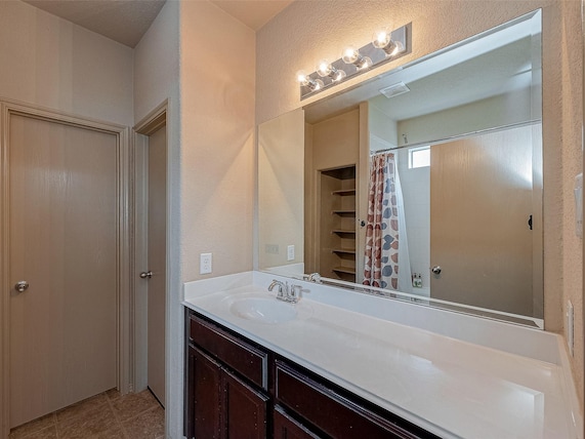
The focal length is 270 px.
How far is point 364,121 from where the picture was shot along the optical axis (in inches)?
56.0

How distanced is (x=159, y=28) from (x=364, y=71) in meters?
1.41

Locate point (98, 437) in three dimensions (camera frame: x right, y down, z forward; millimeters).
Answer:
(-1223, 1372, 1649)

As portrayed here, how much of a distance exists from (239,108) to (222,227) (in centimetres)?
83

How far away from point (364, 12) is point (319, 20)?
30cm

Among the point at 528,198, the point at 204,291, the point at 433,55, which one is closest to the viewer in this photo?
the point at 528,198

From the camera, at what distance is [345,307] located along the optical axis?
1.39 m

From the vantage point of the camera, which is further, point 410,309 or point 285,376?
point 410,309

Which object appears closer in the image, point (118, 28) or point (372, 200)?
point (372, 200)

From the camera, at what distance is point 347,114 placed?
4.86 ft

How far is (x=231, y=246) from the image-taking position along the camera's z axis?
70.9 inches

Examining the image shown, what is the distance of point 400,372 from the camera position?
870 mm

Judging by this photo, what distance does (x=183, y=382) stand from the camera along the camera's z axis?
5.15 ft

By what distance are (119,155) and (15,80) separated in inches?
27.2

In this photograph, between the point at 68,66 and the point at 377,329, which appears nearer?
the point at 377,329

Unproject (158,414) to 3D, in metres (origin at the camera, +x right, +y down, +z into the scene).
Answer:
(-0.95, 1.38, 1.87)

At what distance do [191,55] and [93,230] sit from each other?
4.72 ft

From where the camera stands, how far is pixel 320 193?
1616mm

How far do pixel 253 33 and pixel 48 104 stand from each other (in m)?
1.48

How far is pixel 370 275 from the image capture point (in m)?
1.38

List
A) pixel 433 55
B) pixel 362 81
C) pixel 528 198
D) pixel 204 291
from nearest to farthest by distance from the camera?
pixel 528 198 → pixel 433 55 → pixel 362 81 → pixel 204 291

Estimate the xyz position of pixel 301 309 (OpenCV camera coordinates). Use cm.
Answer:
(4, 48, 146)

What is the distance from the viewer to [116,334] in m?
2.08
